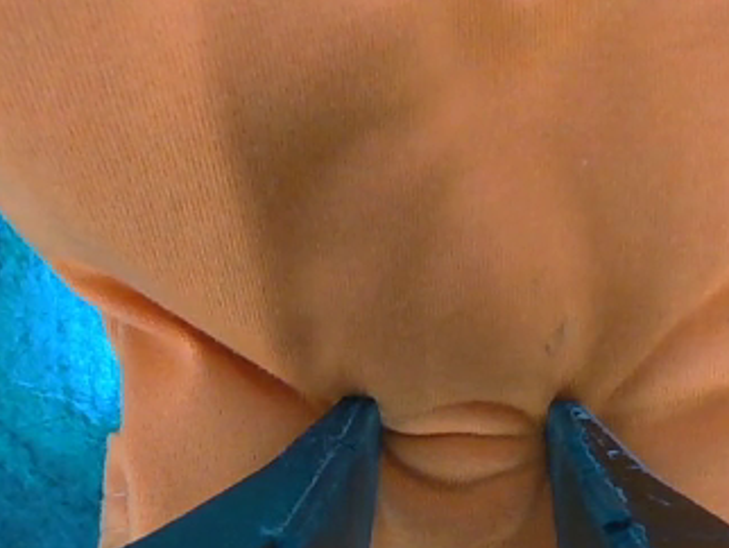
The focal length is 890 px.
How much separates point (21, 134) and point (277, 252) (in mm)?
36

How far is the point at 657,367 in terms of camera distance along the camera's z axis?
0.132 metres

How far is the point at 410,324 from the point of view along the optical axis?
129 millimetres

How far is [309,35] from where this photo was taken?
0.115 meters

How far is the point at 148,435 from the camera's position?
137 millimetres

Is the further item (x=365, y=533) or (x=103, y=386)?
(x=103, y=386)

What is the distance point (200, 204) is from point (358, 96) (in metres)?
0.026

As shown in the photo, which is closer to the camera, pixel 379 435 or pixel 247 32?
pixel 247 32

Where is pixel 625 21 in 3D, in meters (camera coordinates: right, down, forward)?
(0.034, -0.033, 0.114)

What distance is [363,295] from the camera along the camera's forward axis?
0.127 meters

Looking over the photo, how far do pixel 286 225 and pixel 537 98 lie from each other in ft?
0.125

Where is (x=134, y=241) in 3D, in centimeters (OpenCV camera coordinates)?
(-3.1, -0.4, 12.4)

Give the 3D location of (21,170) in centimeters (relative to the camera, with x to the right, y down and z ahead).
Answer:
(-4.5, -1.4, 12.4)

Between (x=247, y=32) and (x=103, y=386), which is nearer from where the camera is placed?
(x=247, y=32)

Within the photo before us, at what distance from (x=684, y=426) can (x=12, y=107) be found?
10.6 cm

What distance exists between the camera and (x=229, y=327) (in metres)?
0.129

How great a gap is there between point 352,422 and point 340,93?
46mm

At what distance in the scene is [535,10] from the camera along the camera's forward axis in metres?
0.115

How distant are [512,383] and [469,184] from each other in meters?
0.032

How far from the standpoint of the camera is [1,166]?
0.124 metres

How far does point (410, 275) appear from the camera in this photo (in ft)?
0.413
